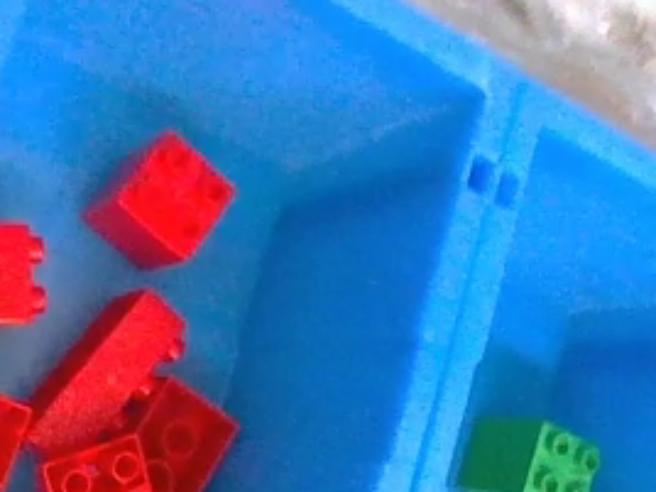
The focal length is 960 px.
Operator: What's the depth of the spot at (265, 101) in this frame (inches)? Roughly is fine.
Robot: 13 inches
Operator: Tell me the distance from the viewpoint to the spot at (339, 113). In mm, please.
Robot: 327 millimetres
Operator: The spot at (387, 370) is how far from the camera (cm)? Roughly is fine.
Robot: 27 centimetres
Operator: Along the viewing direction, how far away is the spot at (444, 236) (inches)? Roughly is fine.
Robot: 11 inches
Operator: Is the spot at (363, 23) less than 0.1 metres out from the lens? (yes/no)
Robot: no
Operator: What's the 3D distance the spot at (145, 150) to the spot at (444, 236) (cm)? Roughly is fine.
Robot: 10 centimetres
